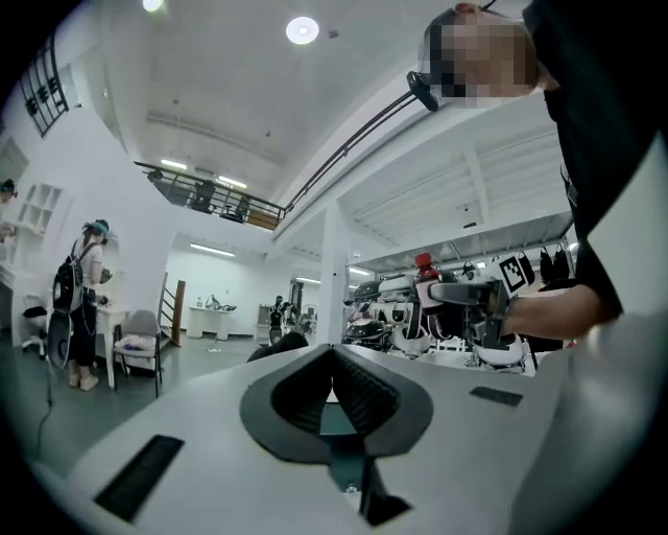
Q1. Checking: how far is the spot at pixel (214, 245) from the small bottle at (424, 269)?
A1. 4.99 metres

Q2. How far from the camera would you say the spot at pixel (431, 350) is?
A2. 1.00 metres

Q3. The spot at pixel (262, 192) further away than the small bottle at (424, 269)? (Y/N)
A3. Y

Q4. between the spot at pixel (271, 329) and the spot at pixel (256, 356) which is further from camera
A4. the spot at pixel (271, 329)

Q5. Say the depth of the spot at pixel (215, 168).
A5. 4.69 metres

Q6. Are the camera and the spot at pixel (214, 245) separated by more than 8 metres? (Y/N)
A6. N

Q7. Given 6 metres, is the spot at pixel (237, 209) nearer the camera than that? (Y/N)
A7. Y

